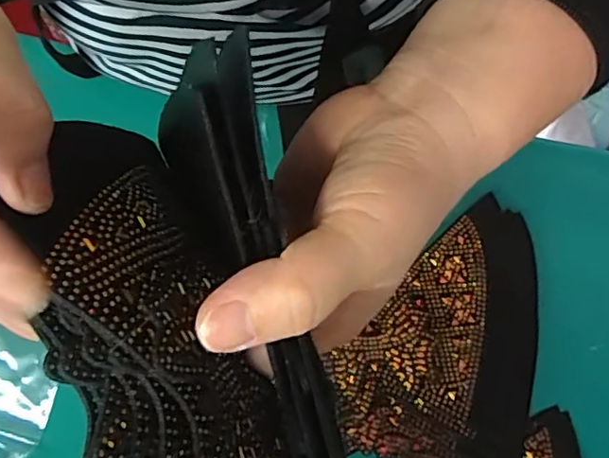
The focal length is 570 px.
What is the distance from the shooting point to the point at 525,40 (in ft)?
0.641

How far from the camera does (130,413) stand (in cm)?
17.5

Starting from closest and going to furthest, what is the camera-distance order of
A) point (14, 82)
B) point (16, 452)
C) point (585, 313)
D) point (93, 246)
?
point (14, 82) → point (93, 246) → point (16, 452) → point (585, 313)

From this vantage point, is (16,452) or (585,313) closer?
(16,452)

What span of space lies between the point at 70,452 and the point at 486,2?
1.285 ft

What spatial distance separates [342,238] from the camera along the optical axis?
0.158 m

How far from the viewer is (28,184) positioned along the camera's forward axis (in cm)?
16.0

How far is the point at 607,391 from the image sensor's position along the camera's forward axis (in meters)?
0.594

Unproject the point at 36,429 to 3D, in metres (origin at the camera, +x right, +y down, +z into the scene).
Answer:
(-0.191, 0.138, 0.401)

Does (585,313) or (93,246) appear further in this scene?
(585,313)

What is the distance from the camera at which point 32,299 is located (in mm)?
128

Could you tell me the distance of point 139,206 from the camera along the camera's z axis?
20.6 centimetres

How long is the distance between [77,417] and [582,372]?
47.8 centimetres

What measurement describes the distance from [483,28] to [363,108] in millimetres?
50

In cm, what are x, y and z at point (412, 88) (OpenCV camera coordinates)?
(3.6, -5.0, 19.7)

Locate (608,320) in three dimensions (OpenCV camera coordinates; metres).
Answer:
(0.299, 0.085, 0.620)

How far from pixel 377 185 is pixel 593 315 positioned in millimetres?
541

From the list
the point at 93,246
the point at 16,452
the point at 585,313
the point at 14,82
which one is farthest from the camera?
the point at 585,313

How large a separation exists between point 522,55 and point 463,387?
0.825 feet

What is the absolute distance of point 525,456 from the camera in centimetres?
41.5

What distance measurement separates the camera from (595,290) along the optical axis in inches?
25.13

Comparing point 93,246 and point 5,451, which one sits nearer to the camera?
point 93,246
